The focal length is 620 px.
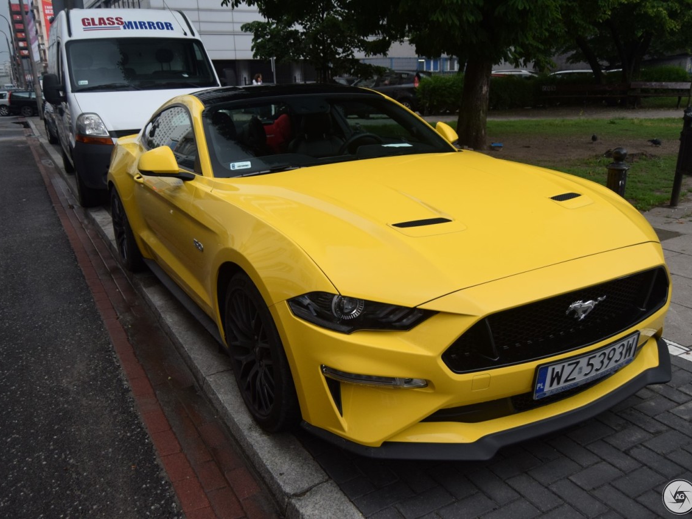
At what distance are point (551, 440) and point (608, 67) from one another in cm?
4015

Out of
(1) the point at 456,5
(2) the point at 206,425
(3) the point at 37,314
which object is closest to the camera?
(2) the point at 206,425

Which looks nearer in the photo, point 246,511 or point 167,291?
point 246,511

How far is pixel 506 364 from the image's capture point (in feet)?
7.84

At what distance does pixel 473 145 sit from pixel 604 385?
10.2 m

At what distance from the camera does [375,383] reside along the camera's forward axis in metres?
2.37

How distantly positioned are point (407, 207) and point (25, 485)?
86.8 inches

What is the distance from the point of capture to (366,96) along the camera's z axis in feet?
14.7

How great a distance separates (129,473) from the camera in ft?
9.84

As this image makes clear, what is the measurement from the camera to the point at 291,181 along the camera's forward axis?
3427 millimetres

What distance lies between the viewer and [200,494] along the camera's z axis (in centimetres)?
281

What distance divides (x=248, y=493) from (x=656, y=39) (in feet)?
112

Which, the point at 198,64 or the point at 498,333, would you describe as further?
the point at 198,64

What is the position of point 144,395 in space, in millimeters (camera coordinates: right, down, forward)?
(-1186, 804, 3709)

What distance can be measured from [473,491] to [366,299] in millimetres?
953

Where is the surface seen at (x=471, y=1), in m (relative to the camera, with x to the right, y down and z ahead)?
(1.70, -3.47, 8.35)

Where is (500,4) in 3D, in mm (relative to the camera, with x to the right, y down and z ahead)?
(2236, -3687, 8958)

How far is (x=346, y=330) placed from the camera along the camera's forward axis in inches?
94.5

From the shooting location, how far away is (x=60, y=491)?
2.89m

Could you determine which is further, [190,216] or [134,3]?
[134,3]

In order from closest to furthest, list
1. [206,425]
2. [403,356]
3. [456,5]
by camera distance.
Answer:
[403,356] → [206,425] → [456,5]

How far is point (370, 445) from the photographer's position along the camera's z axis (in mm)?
2401

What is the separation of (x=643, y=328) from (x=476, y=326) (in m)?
0.93
